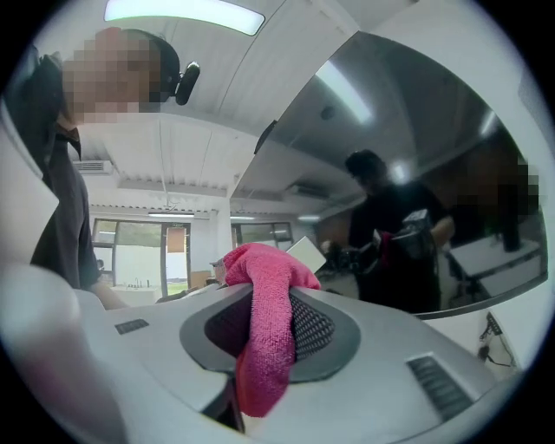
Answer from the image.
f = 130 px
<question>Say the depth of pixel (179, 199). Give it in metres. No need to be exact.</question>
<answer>2.61 metres</answer>
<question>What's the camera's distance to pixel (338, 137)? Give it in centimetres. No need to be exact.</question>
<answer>27 centimetres</answer>
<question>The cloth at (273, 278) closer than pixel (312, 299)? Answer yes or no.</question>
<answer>no</answer>
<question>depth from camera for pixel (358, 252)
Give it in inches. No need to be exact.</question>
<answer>9 inches</answer>
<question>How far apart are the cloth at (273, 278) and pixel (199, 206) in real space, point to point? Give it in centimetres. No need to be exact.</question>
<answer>371 centimetres</answer>
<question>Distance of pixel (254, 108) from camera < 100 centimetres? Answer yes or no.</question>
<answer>no</answer>
